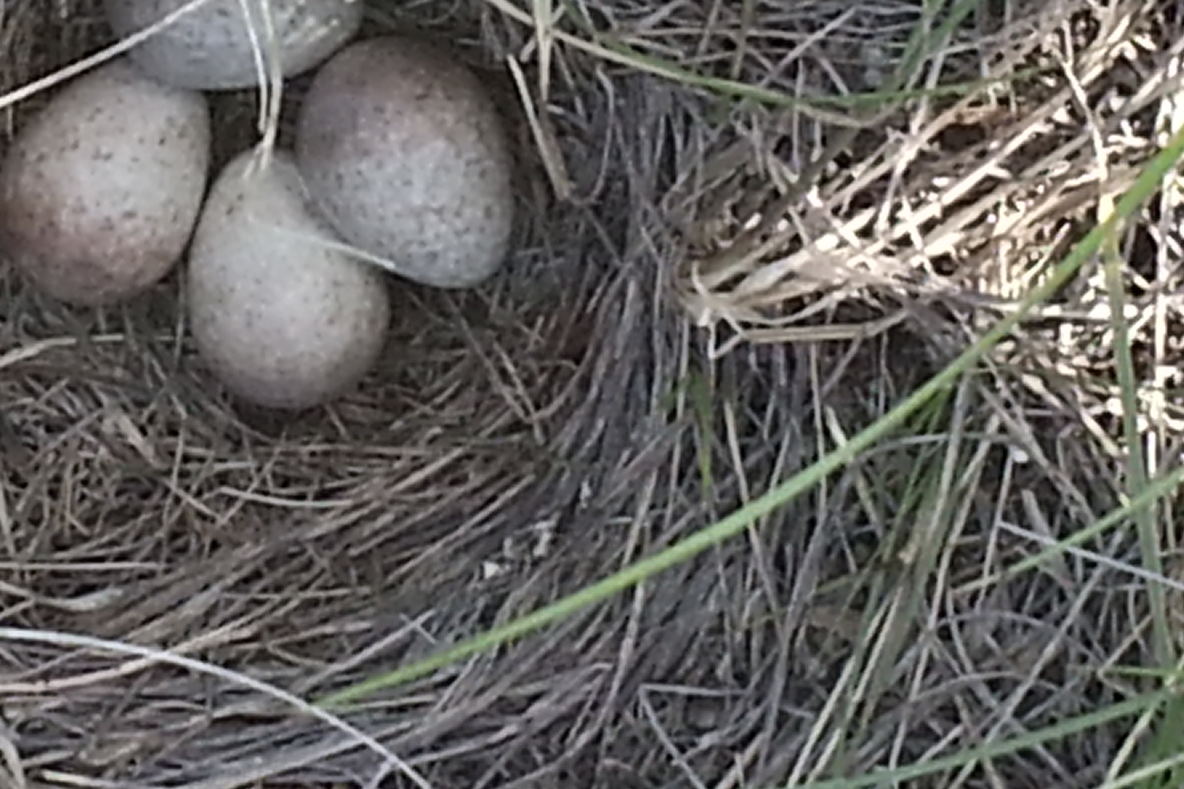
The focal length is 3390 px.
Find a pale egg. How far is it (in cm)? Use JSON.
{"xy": [279, 290], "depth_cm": 30.7}
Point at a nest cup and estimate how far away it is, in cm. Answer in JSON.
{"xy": [177, 469], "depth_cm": 31.7}
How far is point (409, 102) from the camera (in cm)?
30.1
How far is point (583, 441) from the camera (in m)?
0.305
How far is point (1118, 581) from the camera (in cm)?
27.8
